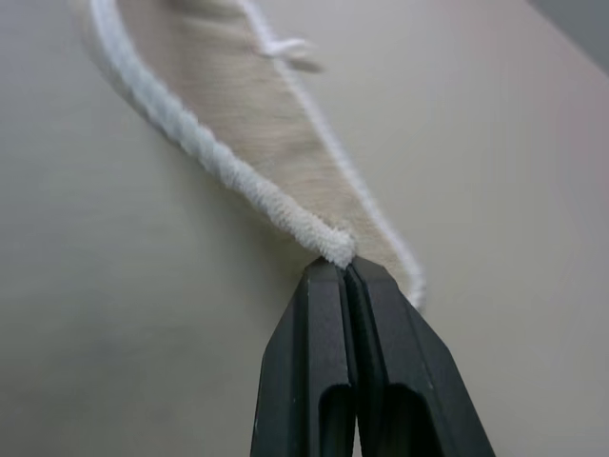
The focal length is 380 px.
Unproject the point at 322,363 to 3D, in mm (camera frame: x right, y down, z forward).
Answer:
(4, 22, 60)

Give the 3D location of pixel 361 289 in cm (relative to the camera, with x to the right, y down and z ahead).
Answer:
(1.3, 1.2, 7.6)

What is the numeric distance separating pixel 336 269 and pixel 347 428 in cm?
3.4

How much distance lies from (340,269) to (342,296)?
0.43 inches

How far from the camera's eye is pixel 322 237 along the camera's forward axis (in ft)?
0.304

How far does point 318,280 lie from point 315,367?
0.021m

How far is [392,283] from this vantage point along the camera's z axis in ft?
0.251

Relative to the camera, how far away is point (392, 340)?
65 millimetres

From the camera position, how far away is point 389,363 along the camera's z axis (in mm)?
61

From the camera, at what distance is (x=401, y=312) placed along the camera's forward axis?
0.070m

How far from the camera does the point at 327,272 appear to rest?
0.273 feet

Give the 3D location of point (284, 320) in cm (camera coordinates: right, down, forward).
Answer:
(-0.3, 1.8, 7.2)

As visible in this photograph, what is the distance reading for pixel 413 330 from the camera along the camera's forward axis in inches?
2.65

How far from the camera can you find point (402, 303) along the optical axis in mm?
72

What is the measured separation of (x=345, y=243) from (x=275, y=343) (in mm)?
33

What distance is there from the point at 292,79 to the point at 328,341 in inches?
9.57

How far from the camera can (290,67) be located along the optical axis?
28.2 centimetres
